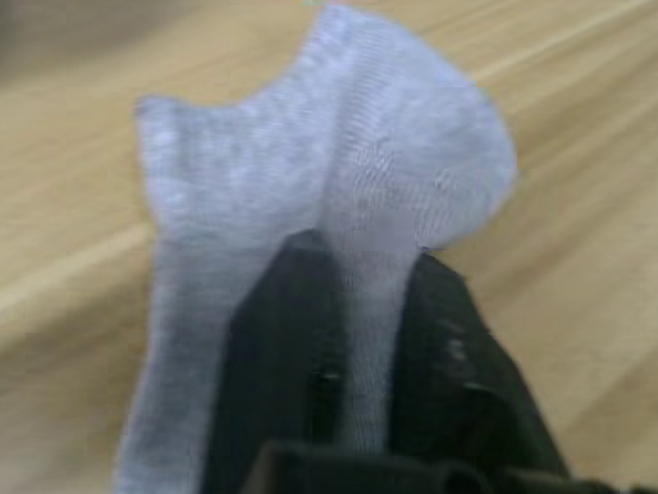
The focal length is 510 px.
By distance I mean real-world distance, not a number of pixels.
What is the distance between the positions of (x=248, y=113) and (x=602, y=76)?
13.3 centimetres

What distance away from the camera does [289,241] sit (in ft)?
0.308

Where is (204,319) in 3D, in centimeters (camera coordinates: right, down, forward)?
(-2.3, 1.3, 9.0)

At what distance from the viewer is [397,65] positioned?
11.5cm

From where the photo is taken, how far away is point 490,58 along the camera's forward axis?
16.9 cm

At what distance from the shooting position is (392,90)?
11.0 centimetres

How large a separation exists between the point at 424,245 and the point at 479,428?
41 millimetres

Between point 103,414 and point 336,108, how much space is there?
79 mm

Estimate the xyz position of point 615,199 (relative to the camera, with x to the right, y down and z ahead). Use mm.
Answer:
(85, -14, 152)

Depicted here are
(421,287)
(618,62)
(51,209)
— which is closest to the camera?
(421,287)

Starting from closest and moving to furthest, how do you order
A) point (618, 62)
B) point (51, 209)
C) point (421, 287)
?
point (421, 287)
point (51, 209)
point (618, 62)

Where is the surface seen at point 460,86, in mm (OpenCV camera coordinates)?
(31, -38, 119)

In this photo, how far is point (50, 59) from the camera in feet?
0.458

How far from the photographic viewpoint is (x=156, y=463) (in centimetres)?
8.1

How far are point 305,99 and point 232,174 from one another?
25 millimetres

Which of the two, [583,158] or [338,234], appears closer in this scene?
[338,234]

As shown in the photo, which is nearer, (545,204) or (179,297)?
(179,297)

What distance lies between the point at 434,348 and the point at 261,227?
0.044m

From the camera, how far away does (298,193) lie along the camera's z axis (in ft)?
0.342

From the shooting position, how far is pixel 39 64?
0.454 ft

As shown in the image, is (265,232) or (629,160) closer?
(265,232)

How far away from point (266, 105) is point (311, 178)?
2.1 centimetres

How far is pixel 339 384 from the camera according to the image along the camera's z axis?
0.231ft
